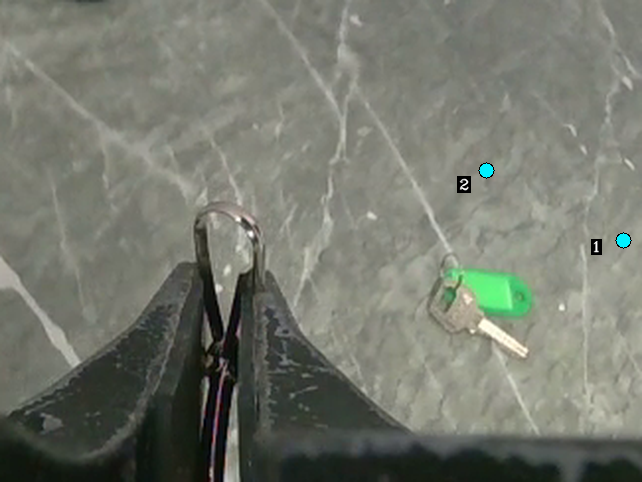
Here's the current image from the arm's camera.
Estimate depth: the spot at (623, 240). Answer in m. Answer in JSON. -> {"result_m": 0.446}
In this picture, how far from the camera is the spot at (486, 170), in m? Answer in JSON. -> {"result_m": 0.437}
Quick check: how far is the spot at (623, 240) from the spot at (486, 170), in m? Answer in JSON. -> {"result_m": 0.086}
